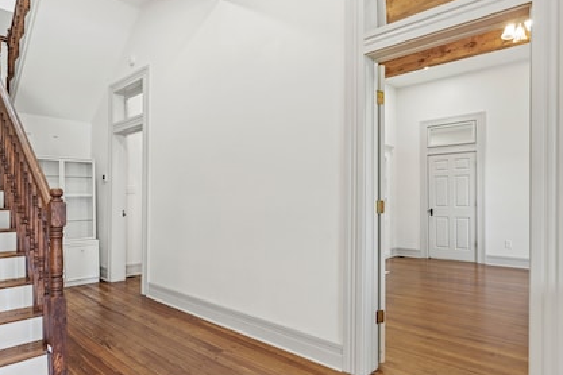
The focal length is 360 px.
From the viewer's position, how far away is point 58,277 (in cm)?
210

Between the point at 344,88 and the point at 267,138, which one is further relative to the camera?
the point at 267,138

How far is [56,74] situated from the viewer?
4397mm

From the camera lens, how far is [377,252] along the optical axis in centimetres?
246

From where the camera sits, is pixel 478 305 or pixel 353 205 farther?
pixel 478 305

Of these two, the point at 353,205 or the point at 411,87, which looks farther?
the point at 411,87

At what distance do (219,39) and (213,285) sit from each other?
90.8 inches

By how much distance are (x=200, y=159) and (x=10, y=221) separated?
177 centimetres

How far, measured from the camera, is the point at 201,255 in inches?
135

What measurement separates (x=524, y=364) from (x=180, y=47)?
3.98 metres

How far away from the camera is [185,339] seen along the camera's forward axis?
2780mm

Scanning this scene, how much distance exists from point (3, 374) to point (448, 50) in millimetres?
5631

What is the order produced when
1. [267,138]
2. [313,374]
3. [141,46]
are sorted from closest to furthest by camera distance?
[313,374], [267,138], [141,46]

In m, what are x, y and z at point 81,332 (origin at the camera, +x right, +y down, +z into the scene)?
(-1.70, 1.23, 2.78)

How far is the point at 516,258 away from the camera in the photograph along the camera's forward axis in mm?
6039

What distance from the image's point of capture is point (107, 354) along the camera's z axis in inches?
95.3

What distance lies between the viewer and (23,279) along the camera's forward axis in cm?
245

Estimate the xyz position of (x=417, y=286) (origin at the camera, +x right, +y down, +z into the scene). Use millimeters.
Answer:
(1701, 1280, 4702)

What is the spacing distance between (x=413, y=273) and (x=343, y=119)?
154 inches

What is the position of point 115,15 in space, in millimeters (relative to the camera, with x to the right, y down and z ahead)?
(-2092, -2139, 4326)

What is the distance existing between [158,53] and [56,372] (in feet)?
11.0

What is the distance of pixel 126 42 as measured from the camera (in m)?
4.54

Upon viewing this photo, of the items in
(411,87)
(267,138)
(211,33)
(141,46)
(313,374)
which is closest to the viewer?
(313,374)
